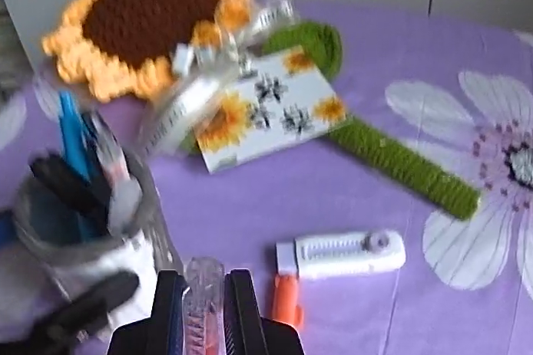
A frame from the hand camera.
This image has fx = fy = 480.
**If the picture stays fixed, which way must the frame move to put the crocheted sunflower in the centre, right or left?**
left

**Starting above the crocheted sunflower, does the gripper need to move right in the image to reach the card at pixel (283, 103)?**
yes

